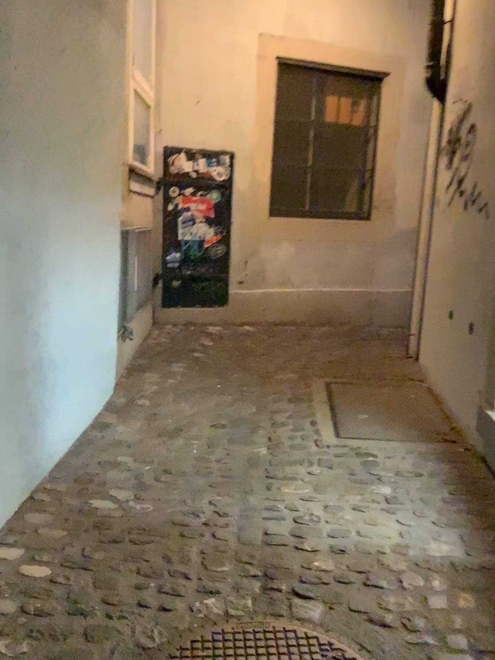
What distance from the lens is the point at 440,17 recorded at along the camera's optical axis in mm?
3721

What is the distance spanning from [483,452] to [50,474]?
189 cm

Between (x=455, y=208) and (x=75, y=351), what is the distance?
2190 mm

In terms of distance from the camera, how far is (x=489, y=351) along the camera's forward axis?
2.91m

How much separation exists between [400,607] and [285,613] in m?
0.35

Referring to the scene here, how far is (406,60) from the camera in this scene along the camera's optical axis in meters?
4.49

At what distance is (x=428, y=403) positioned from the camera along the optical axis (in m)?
3.72

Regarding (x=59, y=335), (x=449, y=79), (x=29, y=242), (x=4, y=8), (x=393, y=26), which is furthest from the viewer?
(x=393, y=26)

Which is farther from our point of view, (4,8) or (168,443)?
(168,443)

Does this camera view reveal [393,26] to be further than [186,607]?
Yes

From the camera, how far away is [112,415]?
336 cm

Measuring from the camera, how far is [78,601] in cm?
196

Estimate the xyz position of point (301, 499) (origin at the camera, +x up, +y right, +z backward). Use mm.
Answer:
(-687, 218, -2651)

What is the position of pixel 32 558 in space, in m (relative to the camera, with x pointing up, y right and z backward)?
(-0.74, -0.70, -2.12)

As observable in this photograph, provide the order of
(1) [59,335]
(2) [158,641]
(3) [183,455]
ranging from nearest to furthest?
(2) [158,641]
(1) [59,335]
(3) [183,455]

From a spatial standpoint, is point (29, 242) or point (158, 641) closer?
point (158, 641)

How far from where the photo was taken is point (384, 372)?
429 centimetres

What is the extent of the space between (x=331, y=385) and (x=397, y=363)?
2.26ft

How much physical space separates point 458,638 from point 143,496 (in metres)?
1.27

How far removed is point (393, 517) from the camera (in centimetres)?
251

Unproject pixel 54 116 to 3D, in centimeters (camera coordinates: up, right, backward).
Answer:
(84, -76, -257)

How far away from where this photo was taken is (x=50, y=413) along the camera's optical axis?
2.73 meters

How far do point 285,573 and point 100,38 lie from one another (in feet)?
8.22
